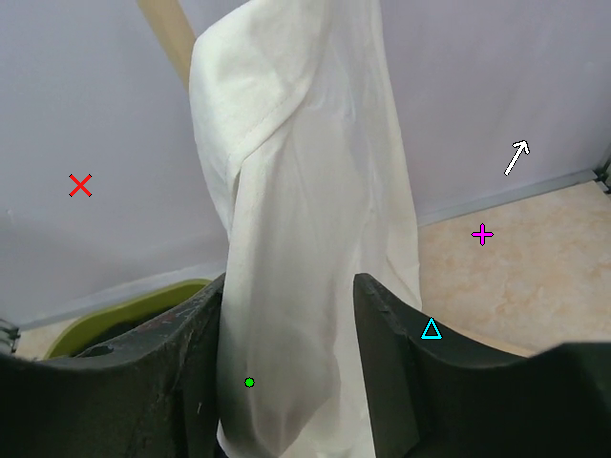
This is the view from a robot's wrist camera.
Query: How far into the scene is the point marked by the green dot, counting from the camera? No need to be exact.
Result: 12 centimetres or so.
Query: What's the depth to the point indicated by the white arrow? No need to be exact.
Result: Around 59 centimetres.
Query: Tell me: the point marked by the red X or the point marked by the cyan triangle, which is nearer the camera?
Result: The point marked by the cyan triangle is closer.
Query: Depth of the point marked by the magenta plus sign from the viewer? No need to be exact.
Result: Depth: 63 centimetres.
